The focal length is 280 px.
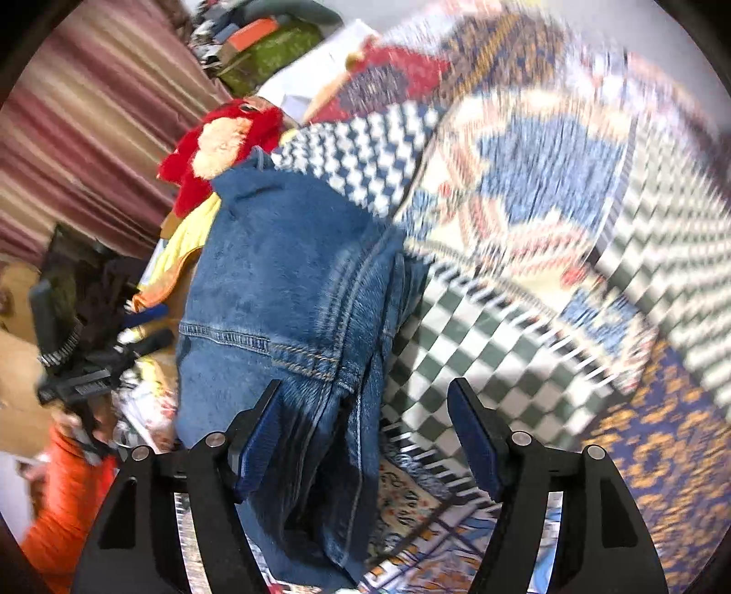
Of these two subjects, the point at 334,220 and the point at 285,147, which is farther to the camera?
the point at 285,147

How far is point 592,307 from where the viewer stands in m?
0.130

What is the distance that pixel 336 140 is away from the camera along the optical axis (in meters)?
0.276

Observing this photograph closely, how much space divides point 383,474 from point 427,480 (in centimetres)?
3.0

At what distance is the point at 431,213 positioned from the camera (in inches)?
8.86

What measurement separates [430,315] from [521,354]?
6.6 centimetres

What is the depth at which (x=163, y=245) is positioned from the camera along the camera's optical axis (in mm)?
740

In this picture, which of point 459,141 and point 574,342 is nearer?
point 574,342

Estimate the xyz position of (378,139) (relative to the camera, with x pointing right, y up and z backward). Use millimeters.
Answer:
(10, 178, -258)

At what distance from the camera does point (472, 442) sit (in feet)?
0.270

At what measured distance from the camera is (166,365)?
312 millimetres

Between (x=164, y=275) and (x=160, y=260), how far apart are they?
0.154 feet

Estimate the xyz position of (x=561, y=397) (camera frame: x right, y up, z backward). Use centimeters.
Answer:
(11.4, -5.3, -13.1)

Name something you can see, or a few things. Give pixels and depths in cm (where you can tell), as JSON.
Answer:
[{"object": "jeans", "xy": [282, 282]}, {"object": "patterned quilt", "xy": [547, 228], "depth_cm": 14.9}]

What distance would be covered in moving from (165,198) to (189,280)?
4.555ft

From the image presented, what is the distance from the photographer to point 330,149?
0.279m

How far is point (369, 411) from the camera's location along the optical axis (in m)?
0.136

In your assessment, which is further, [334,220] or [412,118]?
[412,118]
